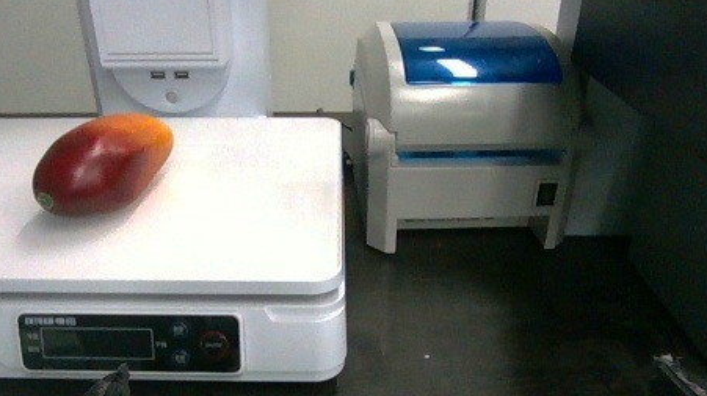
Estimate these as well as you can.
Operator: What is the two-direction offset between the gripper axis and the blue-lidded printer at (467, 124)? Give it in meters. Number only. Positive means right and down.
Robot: [0.097, 0.096]
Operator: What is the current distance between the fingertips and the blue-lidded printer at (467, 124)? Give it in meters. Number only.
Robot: 0.423
